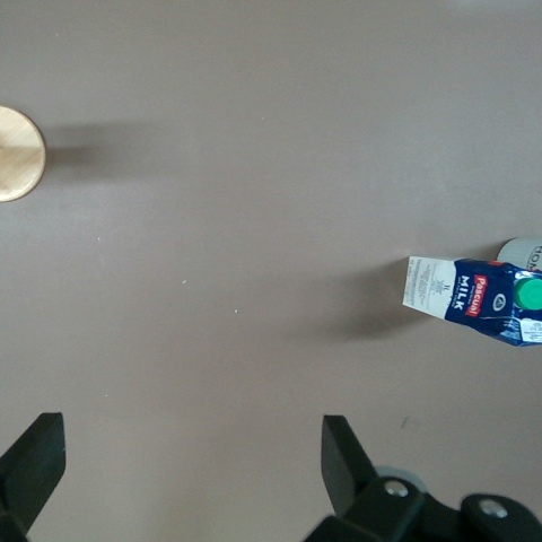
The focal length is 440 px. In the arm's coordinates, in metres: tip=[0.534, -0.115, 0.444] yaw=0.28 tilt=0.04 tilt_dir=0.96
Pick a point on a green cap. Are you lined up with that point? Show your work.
Green cap: at (536, 294)
Spot straight below the gripper: (204, 299)
Offset right in the picture ≈ 0.326 m
Offset up in the picture ≈ 0.023 m
Picture right, in the arm's axes = (cos(yaw), sin(yaw)) = (cos(0.28), sin(0.28)) = (0.961, 0.276)
Picture up, in the arm's axes = (-sin(yaw), cos(yaw)) = (-0.276, 0.961)
Move = offset right × picture right + offset up × picture up = 0.326 × (0.961, 0.276) + 0.023 × (-0.276, 0.961) = (0.307, 0.112) m
Goal = tip + move = (0.534, -0.115) + (0.307, 0.112) = (0.841, -0.003) m
Distance to move = √(0.307² + 0.112²) = 0.327 m
Lined up (within 0.02 m)? 0.327 ≥ 0.02, so no
